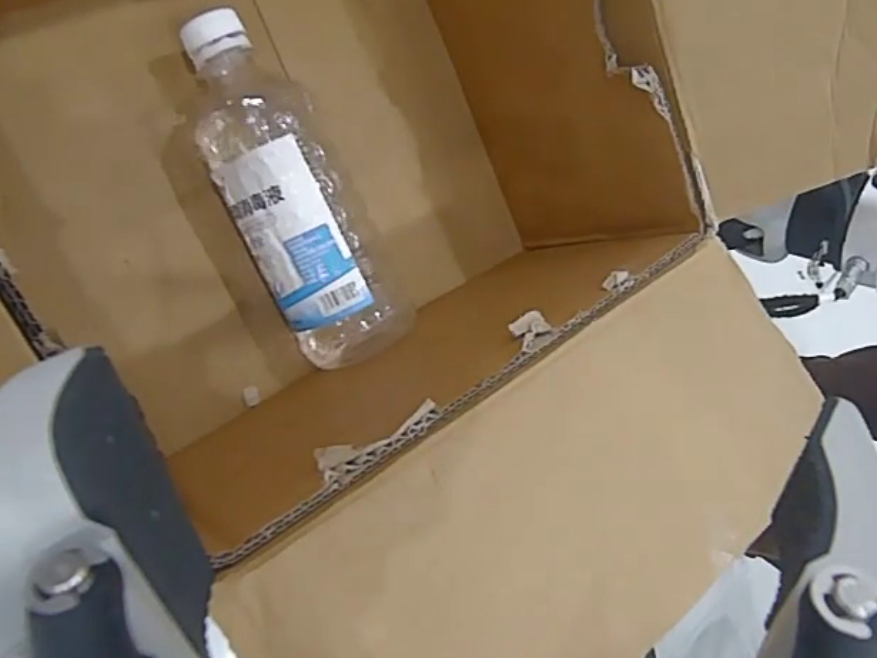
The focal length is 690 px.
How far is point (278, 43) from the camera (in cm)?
37.7
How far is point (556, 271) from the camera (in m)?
0.386
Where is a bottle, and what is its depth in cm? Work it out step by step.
Pixel: (281, 190)
Opposite edges: (201, 13), (364, 358)
Size in the image = sqrt((364 - 201)^2 + (358 - 13)^2) = 382 px
Actual size ≈ 18.4 cm
Distance = focal length * actual size / size in the image = 690 * 18.4 / 382 = 33.2 cm
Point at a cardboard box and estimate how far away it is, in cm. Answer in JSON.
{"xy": [579, 6], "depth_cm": 34.0}
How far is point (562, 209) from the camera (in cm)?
42.1
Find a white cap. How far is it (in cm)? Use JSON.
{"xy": [211, 33], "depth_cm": 32.2}
